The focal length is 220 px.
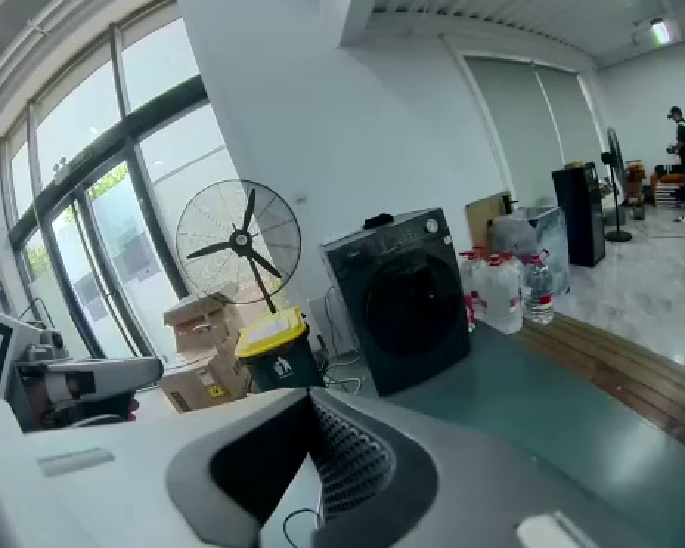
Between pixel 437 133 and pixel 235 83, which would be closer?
pixel 235 83

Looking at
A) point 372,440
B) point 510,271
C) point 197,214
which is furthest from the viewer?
point 510,271

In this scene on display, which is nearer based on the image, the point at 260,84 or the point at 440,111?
the point at 260,84

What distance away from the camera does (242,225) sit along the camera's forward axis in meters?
1.291

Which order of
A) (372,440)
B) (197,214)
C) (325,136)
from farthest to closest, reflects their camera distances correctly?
(325,136) > (197,214) > (372,440)

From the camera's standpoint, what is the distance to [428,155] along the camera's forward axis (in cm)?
176.9

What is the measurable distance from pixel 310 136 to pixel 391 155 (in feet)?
2.173

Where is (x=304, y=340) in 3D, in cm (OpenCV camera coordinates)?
(-18.8, 34.0, 109.7)

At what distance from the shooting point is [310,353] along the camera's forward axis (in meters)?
1.122

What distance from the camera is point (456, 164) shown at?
183.3 cm

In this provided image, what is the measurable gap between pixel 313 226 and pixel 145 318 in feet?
6.718

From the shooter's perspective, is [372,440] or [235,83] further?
[235,83]

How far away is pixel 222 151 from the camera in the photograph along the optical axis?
5.665 feet

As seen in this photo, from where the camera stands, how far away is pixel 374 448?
0.209 feet

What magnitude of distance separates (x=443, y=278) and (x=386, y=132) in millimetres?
1320

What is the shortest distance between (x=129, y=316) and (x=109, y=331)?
414 mm

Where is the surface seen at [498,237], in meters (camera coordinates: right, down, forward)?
(1.443, -0.345, 1.882)

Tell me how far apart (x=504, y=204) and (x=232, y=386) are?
9.125 ft

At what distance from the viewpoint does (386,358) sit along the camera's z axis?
3.587 ft

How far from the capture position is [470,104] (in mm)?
1769

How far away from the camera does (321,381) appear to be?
1.156 metres

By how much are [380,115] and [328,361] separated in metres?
2.003

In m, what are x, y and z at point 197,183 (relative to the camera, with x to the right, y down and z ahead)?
(-1.324, -0.858, 1.736)
